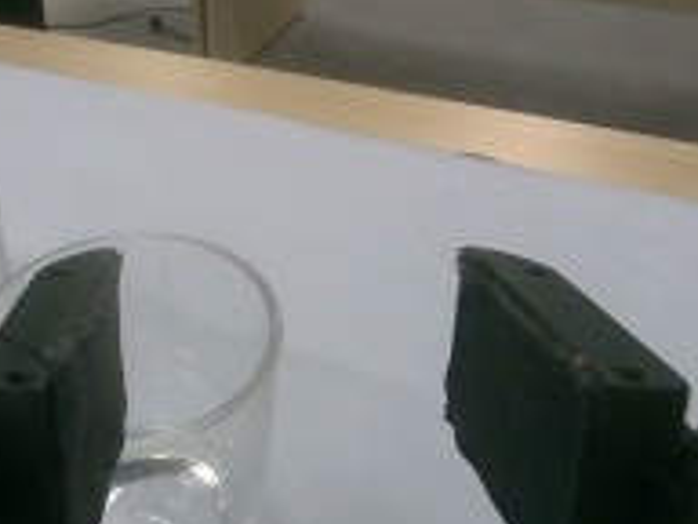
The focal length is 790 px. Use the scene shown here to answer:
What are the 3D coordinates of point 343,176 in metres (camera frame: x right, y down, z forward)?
(-0.004, -0.042, 0.396)

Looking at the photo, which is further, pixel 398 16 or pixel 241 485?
pixel 398 16

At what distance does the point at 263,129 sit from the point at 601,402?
372 millimetres

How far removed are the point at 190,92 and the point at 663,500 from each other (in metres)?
0.462

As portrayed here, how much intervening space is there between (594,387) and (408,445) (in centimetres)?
19.8

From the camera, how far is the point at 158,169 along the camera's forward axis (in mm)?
392

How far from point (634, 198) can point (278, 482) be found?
23.5cm

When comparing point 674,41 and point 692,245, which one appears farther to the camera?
point 674,41

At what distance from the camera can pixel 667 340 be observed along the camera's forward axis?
1.041 feet

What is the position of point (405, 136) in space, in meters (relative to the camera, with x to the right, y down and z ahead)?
(0.031, -0.073, 0.471)

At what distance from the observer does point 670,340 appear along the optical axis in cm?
31.7

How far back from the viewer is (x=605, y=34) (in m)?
2.313

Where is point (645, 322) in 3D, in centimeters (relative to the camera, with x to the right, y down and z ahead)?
(11.1, 2.3, 32.5)

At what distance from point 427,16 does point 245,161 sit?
6.856ft

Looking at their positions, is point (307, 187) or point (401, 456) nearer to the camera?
point (401, 456)

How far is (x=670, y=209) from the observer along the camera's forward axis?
0.391 meters

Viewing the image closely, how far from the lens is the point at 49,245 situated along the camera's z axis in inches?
13.20

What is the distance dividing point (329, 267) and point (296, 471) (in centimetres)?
10.6

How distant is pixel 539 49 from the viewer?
7.309ft

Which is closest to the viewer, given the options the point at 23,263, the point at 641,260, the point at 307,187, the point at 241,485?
the point at 241,485

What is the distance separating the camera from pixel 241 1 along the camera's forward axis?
194.9 cm

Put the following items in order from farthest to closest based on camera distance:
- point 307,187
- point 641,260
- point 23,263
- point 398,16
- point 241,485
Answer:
point 398,16
point 307,187
point 641,260
point 23,263
point 241,485

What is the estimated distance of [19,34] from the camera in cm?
57.0
